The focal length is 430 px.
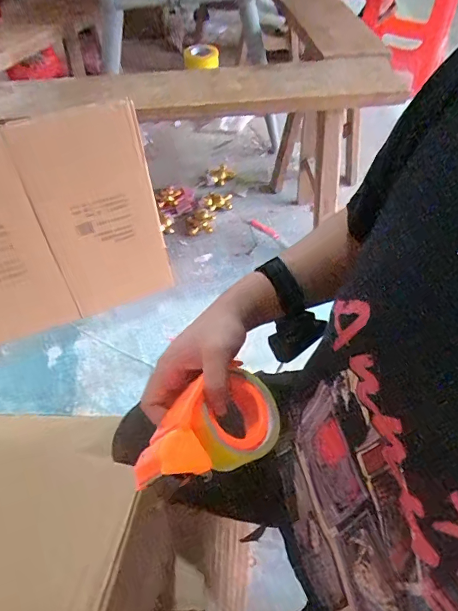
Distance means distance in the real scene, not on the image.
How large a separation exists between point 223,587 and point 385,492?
2.040ft

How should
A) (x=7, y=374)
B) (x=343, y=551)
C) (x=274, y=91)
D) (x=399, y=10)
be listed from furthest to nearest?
(x=399, y=10) > (x=7, y=374) > (x=274, y=91) > (x=343, y=551)

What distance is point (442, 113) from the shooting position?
34.8 cm

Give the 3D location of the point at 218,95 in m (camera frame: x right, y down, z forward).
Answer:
(-0.022, -0.465, 0.942)

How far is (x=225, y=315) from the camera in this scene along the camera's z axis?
17.85 inches

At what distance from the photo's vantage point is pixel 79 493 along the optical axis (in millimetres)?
442

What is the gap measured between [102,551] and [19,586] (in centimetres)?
7.8

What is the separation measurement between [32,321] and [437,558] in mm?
1122

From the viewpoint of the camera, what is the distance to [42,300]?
3.657 feet

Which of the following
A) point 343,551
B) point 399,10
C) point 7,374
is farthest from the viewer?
point 399,10

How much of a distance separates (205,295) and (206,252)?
0.165 metres

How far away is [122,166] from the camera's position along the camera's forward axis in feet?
3.277

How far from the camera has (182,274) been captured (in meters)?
1.238

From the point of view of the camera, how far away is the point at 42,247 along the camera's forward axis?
100.7 cm

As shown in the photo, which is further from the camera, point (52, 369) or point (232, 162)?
point (232, 162)

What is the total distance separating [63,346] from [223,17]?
198.4cm

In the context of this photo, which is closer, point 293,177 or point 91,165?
point 91,165

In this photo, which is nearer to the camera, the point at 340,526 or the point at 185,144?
the point at 340,526

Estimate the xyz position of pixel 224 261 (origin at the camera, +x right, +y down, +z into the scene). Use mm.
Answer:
(-12, -131, 1270)

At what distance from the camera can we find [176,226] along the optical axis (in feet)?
4.404

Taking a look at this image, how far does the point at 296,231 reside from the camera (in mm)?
1311

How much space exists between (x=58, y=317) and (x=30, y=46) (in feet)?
2.422

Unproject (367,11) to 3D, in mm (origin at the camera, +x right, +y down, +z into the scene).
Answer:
(574, -1215, 1761)
